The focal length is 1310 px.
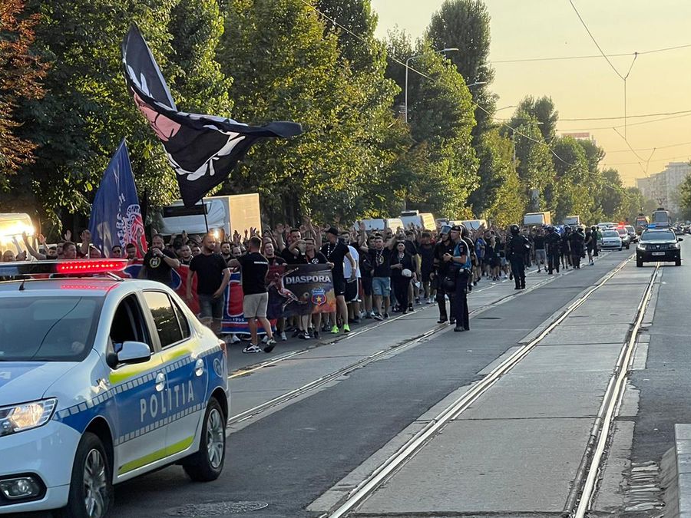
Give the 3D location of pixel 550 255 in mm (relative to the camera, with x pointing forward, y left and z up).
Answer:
(49207, -7687, 144)

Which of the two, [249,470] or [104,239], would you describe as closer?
[249,470]

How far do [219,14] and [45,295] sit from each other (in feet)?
135

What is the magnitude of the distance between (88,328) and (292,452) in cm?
278

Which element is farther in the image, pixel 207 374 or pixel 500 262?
pixel 500 262

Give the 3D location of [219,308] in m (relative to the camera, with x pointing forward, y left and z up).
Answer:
(18.00, 1.73, -0.67)

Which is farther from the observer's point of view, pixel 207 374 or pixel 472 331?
pixel 472 331

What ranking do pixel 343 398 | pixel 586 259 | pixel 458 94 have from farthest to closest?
pixel 458 94 > pixel 586 259 > pixel 343 398

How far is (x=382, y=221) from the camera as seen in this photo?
167 ft

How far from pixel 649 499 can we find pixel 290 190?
4430 cm

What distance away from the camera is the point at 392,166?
6383 cm

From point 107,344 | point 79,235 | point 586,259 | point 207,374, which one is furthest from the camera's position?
point 586,259

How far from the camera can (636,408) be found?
11642mm

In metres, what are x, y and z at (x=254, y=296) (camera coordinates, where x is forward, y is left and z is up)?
(19.16, 1.33, -0.55)

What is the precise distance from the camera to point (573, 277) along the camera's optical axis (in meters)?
44.2

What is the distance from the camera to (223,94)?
41945 millimetres

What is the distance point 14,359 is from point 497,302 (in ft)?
78.5

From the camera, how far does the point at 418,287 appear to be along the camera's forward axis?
32.4m

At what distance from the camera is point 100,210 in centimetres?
1651

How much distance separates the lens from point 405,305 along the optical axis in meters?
28.0

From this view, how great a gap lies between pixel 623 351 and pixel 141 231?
21.2 feet

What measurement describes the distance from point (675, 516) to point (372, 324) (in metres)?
18.0

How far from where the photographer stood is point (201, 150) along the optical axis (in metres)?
16.0
